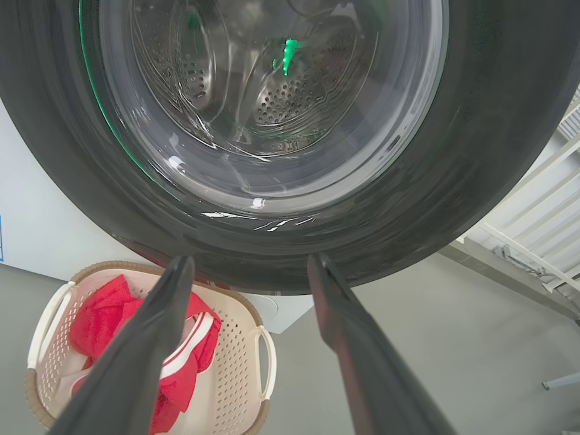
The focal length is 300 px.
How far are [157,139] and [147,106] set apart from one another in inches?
1.51

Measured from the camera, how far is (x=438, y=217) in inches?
12.11

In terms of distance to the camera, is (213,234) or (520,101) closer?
(520,101)

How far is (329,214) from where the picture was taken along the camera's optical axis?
0.368 metres

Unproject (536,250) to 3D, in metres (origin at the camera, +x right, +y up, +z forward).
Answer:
(1.275, -0.170, 1.619)

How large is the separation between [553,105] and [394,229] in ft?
0.539

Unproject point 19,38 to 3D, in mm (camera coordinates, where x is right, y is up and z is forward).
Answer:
(-219, 147, 207)

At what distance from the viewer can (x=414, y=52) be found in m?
0.293

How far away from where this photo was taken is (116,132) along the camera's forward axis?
0.283 metres

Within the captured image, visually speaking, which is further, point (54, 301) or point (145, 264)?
point (145, 264)

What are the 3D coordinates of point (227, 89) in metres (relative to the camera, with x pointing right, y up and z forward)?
(-0.072, 0.148, 0.330)

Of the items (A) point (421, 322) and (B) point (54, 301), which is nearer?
(B) point (54, 301)

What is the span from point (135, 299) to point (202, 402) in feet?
0.658

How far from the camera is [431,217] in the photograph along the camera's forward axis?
1.019ft

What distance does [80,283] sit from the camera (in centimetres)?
35.4

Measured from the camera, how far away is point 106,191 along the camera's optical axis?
308 mm

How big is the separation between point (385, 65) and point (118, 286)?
431 millimetres

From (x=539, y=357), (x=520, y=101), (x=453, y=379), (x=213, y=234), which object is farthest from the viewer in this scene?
(x=539, y=357)

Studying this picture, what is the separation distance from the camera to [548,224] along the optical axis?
1.515m

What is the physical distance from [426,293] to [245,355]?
0.914 metres

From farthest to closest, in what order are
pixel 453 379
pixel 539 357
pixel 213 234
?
pixel 539 357, pixel 453 379, pixel 213 234

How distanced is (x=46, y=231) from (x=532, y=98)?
0.556m

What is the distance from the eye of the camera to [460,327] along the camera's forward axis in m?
1.114
